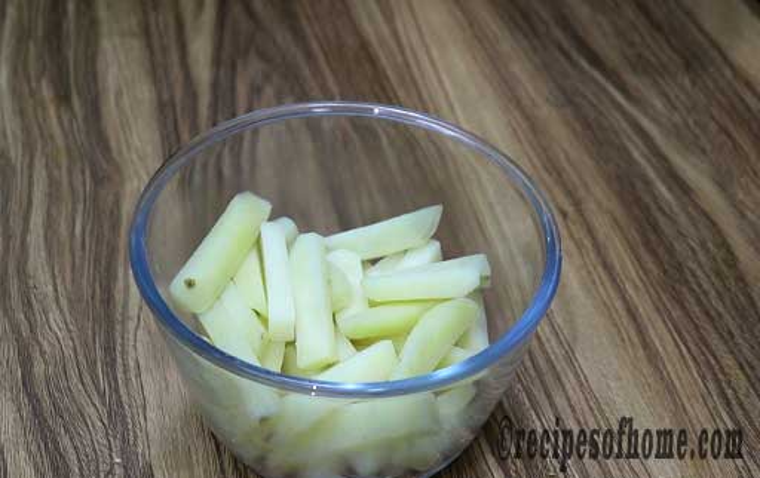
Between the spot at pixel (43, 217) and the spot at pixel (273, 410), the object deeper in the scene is the spot at pixel (43, 217).
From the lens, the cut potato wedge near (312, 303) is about 61.6cm away.
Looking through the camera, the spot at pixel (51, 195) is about 73.5cm away.
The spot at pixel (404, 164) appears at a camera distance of 70.4cm.
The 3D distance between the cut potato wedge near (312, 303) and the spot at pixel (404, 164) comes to 11.6cm.
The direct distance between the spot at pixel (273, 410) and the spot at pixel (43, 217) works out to 21.5cm.
